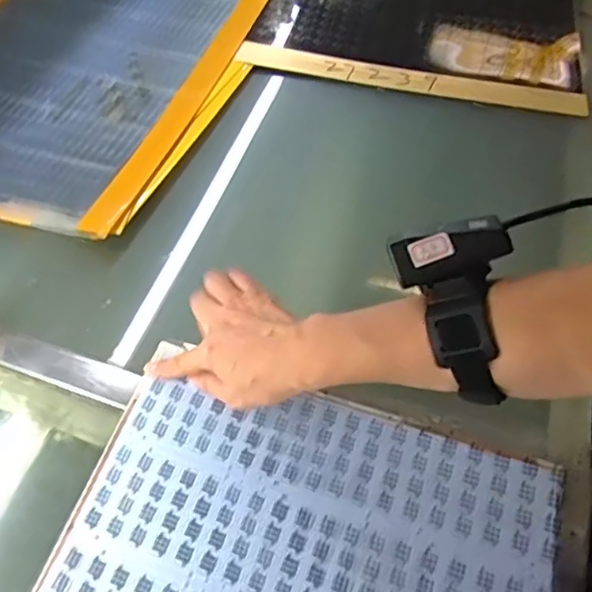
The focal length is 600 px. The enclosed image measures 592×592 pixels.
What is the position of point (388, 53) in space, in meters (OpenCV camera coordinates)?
(0.136, -0.359, 0.871)

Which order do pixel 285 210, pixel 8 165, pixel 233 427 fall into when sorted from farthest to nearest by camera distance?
pixel 285 210
pixel 8 165
pixel 233 427

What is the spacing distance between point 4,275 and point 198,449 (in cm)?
27.4

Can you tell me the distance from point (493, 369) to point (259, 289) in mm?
188

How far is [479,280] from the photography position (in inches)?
14.48

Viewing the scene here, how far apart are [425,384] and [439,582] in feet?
0.451

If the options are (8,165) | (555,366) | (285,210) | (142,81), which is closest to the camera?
(555,366)

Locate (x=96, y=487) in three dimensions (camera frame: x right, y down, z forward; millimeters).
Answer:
(-150, 142, 458)

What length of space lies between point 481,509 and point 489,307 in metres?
0.161

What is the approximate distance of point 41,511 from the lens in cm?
44.9

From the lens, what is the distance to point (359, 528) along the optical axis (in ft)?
1.461

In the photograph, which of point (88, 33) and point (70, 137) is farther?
point (88, 33)

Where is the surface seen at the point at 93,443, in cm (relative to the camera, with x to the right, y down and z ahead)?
(-16.0, 11.5, 48.1)

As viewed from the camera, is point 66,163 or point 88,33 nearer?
point 66,163

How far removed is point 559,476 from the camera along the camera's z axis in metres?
0.432

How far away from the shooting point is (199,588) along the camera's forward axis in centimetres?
42.6

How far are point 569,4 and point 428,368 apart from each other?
0.782 metres

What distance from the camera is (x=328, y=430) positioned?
0.476 meters

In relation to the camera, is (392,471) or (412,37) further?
(412,37)

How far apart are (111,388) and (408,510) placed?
0.249 meters

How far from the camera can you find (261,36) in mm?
798

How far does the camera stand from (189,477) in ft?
1.529

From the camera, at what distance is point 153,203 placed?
2.037 feet
